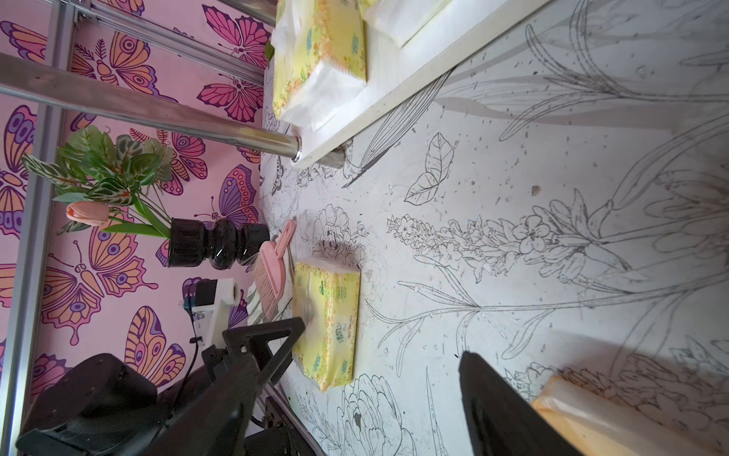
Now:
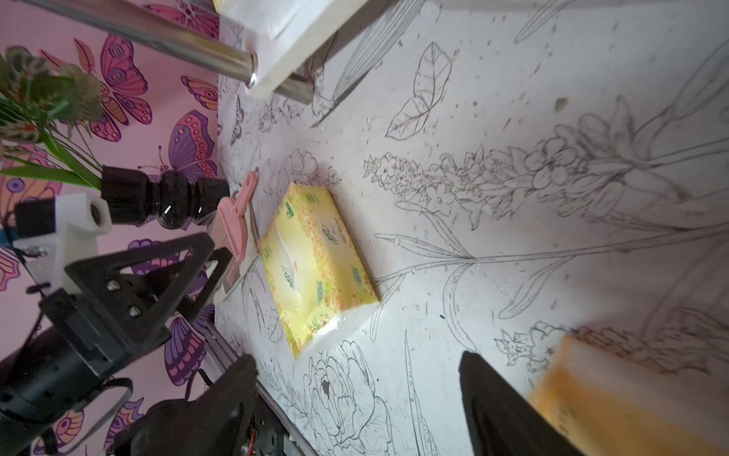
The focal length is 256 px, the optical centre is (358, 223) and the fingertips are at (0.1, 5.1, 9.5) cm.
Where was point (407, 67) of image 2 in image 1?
[420, 149]
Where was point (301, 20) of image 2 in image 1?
[338, 121]
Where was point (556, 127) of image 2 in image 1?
[533, 207]
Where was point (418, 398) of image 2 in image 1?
[439, 429]
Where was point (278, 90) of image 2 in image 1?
[317, 161]
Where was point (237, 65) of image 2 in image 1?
[285, 147]
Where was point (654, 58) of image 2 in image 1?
[595, 165]
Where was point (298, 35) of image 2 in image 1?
[335, 131]
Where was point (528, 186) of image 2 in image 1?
[516, 251]
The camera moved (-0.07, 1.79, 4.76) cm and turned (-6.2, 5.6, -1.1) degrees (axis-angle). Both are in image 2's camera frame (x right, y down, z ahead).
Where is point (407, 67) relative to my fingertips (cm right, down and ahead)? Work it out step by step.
Match in image 1: (420, 149)
Lens distortion: small, but non-square pixels can throw off triangulation
Depth ≈ 19.4 cm
Right of the camera ≈ 3.8 cm
Down from the camera ≈ -11.0 cm
From the fingertips = (right, down, depth) - fingertips = (3.8, -11.0, 19.4) - (0.1, 5.1, 9.5) = (3.7, -16.1, 9.9) cm
Between the fingers? no
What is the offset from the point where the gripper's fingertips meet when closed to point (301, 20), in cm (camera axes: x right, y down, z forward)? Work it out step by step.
Match in image 1: (338, 121)
Lens distortion: small
Corrected for the turn = (338, 121) rotated by (6.2, -5.6, 1.1) degrees = (313, 85)
Disparity in y = 85 - 20 = 65 px
Pixels from centre = 85 - 223 = -138 px
Depth = (focal length × move down - pixels from centre × move ahead) / disparity = (256 × 1.79 - (-138) × 4.76) / 65 = (458.24 - (-656.88)) / 65 = 1115.12 / 65 = 17.2 cm
Right of the camera ≈ -3.8 cm
Down from the camera ≈ -12.7 cm
From the fingertips = (right, down, depth) - fingertips = (-3.8, -12.7, 17.2) - (0.1, 5.1, 9.5) = (-3.9, -17.8, 7.7) cm
Between the fingers? no
